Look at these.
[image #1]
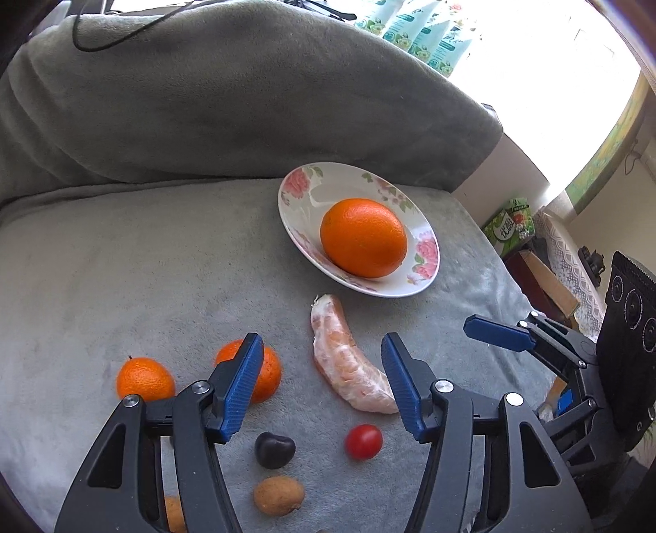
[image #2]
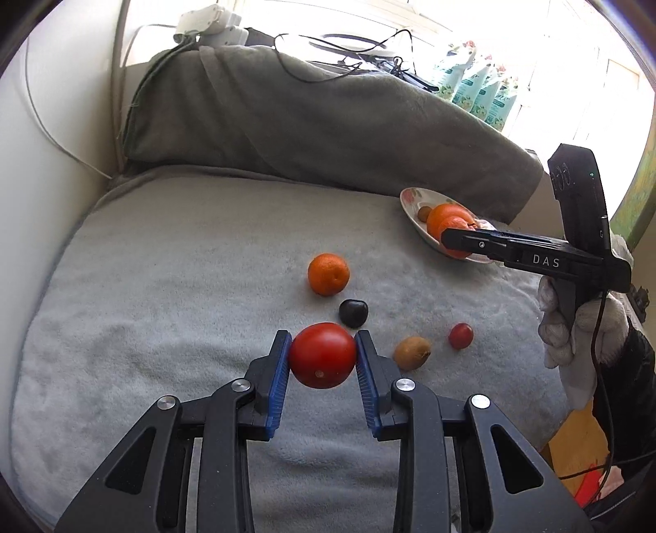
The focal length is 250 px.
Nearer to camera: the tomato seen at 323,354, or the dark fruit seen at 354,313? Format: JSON {"result": "tomato"}
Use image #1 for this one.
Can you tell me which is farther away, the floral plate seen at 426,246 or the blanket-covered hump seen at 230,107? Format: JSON {"result": "floral plate"}
